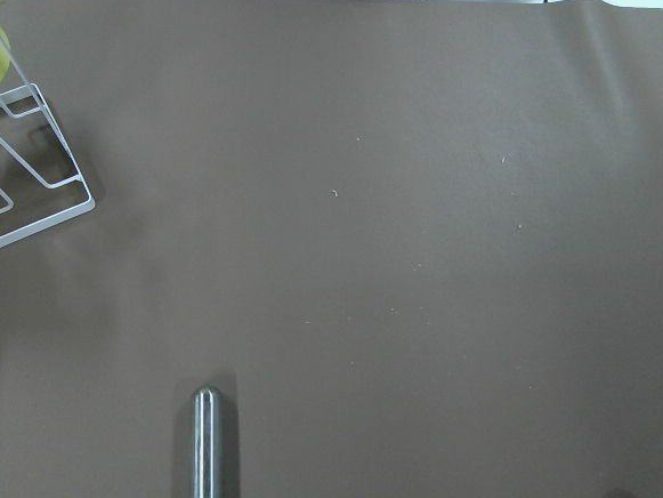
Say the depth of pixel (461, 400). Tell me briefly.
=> Maybe 442mm.
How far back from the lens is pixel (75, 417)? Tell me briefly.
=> Looks like 391mm.
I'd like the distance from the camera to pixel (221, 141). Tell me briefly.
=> 491mm from the camera.
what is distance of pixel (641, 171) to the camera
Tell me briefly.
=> Looks like 554mm.
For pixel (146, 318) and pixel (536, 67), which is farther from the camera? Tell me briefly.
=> Pixel (536, 67).
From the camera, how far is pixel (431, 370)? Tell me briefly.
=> 447mm.
